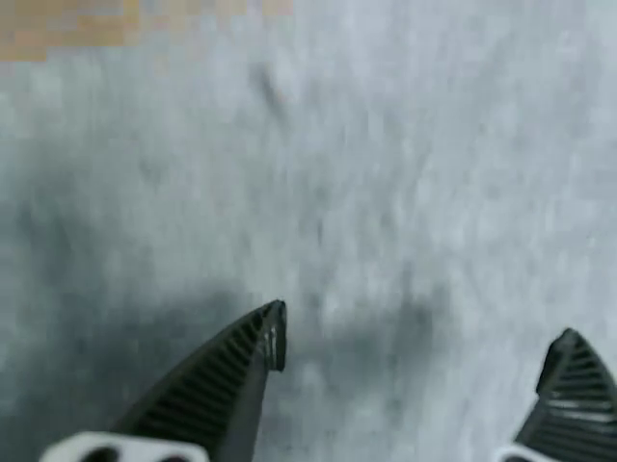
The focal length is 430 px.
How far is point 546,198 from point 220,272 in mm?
125

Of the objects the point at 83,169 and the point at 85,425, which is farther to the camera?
the point at 83,169

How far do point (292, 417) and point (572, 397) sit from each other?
3.36 inches

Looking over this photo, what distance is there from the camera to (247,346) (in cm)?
10.4

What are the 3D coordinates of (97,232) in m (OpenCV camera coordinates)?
(-0.081, 0.000, 0.160)

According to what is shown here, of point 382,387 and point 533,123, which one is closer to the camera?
point 382,387

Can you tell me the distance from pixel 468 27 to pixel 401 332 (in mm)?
138

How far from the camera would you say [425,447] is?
0.138 metres

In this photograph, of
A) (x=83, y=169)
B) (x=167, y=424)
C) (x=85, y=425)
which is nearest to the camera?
(x=167, y=424)

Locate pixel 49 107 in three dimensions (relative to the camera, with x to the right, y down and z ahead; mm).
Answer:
(-110, -51, 178)

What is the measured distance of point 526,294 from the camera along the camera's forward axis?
15.3cm

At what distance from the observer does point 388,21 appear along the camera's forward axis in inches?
7.66

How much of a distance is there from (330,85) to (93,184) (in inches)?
4.02

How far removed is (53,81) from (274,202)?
0.109 metres

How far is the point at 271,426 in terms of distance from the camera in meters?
0.140

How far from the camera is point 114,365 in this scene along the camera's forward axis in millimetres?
145

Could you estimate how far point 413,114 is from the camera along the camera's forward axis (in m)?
0.178

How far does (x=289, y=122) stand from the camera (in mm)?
176

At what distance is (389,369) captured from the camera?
0.146 m

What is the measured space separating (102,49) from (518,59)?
17.9 centimetres

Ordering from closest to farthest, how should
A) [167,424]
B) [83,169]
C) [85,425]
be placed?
[167,424] → [85,425] → [83,169]

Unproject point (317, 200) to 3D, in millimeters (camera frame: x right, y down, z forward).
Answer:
(-1, -12, 165)

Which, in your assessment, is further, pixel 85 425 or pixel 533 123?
pixel 533 123
